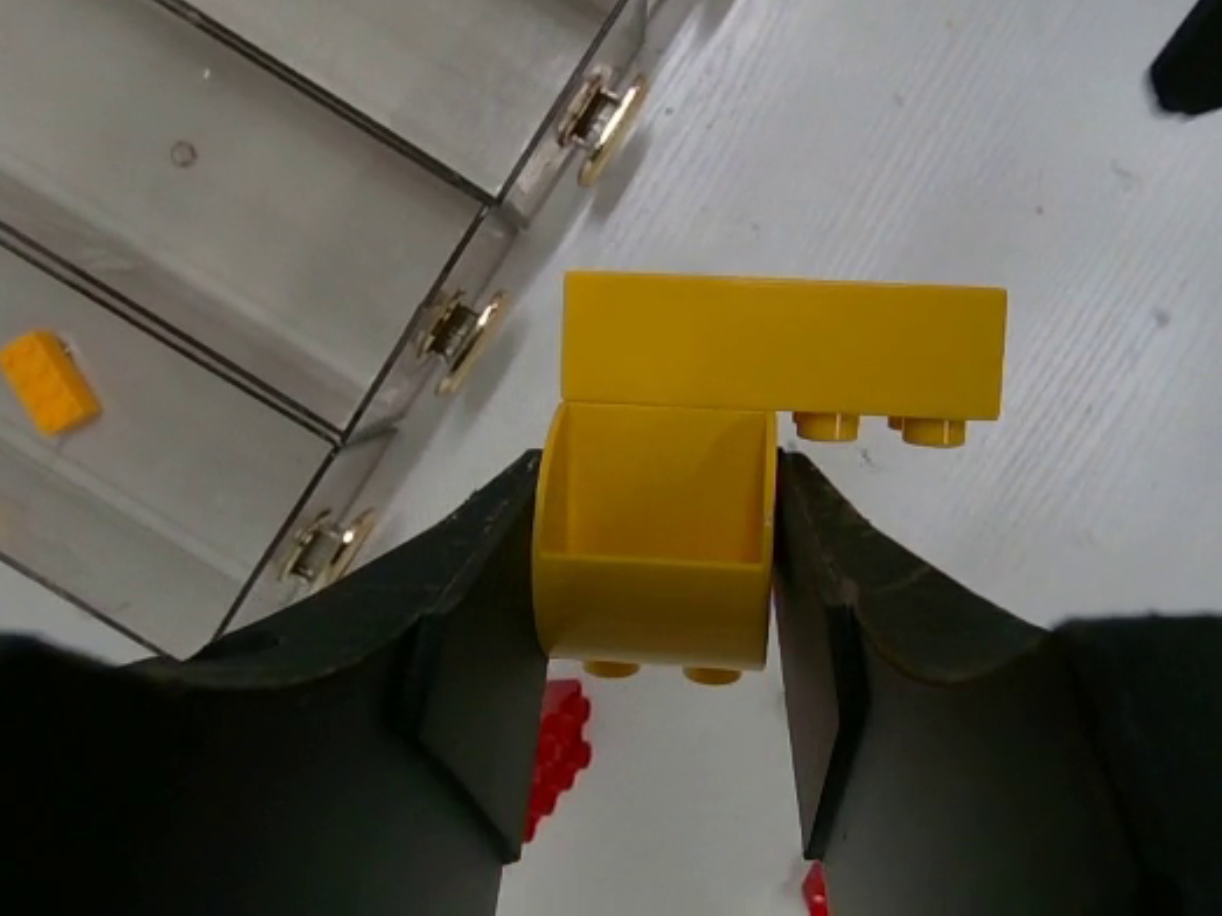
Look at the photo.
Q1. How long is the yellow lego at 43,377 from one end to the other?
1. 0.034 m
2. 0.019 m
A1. 1.

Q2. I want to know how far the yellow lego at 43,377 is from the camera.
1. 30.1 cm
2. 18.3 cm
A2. 1.

